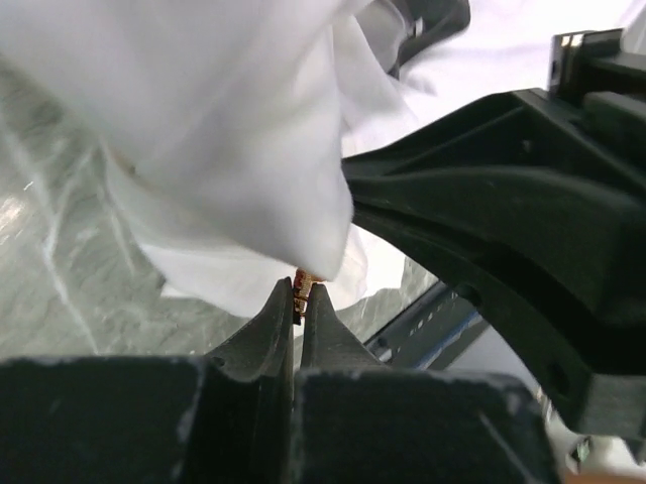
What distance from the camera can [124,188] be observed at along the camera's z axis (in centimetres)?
16.7

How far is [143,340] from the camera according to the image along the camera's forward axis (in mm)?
214

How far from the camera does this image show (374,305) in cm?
32.5

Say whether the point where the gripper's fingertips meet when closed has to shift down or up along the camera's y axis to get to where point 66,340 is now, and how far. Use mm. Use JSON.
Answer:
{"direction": "down", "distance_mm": 29}

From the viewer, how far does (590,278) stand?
0.07 meters

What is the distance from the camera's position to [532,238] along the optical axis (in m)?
0.08

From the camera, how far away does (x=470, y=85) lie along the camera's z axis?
10.24 inches

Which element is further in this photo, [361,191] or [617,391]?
[361,191]

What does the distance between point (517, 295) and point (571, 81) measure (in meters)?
0.08

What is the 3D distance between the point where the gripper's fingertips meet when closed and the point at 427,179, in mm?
64

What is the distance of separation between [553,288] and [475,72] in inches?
8.50

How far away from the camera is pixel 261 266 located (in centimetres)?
21.9

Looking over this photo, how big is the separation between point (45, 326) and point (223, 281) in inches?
3.26

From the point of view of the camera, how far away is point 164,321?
0.706 feet

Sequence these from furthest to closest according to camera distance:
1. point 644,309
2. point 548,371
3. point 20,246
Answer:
point 20,246 > point 548,371 > point 644,309

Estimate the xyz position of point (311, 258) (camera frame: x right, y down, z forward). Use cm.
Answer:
(-0.3, 0.4, 12.4)

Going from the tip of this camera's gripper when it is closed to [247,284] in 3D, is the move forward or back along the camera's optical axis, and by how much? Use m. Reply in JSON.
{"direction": "forward", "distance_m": 0.070}

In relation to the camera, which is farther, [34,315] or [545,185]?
[34,315]

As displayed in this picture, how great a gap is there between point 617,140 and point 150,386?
0.10 meters

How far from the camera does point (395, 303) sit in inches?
13.41

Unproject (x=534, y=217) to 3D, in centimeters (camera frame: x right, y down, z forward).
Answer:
(4.4, -0.6, 8.1)

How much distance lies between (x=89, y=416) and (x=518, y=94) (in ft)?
0.45

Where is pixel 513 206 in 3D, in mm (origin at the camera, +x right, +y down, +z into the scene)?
(43, -9, 87)

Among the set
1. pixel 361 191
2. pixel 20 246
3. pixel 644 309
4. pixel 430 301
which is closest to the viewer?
pixel 644 309

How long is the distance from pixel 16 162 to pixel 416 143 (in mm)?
149

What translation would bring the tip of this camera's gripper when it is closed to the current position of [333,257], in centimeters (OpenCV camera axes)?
(1.0, -1.3, -2.0)

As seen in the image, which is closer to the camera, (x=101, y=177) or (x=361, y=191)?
(x=361, y=191)
